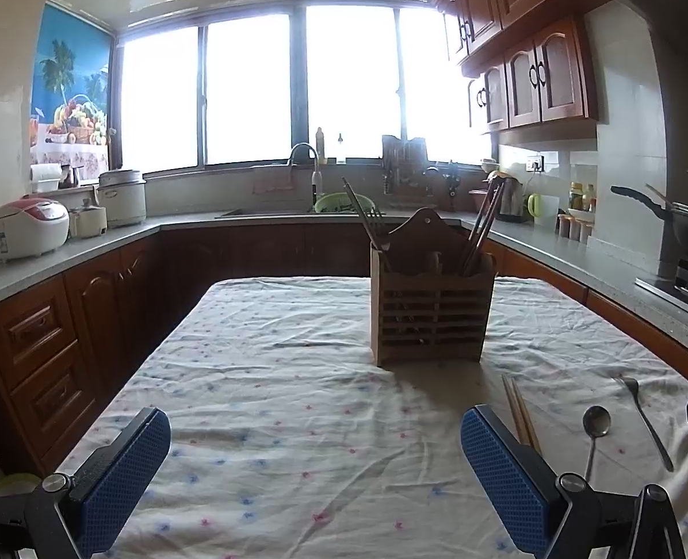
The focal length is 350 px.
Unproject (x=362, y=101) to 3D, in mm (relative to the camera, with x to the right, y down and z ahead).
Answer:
(137, -1158, 2108)

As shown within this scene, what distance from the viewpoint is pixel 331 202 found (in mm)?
1848

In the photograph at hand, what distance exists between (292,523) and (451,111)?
2447 millimetres

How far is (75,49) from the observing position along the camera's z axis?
1363 mm

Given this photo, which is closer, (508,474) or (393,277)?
(508,474)

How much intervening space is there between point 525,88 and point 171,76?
217.9cm

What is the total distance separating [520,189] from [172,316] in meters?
1.861

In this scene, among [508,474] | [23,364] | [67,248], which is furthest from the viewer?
[67,248]

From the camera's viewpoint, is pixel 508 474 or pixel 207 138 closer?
pixel 508 474

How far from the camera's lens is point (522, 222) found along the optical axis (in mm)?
1598

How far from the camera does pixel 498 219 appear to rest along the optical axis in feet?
5.383

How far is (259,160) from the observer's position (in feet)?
7.084

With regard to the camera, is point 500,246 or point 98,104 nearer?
point 500,246

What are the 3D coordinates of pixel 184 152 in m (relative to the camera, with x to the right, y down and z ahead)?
(-1.058, -0.881, 2.130)

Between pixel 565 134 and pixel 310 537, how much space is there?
174.3 cm

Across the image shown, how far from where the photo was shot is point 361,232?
1.578 meters

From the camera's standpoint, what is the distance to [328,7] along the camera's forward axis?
1911 millimetres

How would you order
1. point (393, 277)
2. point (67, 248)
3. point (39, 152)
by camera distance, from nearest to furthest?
point (393, 277)
point (67, 248)
point (39, 152)

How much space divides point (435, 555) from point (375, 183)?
78.42 inches

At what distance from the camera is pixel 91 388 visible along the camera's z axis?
958mm

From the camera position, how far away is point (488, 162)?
2.078 metres

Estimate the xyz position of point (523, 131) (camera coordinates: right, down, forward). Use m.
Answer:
(0.941, -0.772, 1.562)

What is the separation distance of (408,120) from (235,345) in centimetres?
210.9
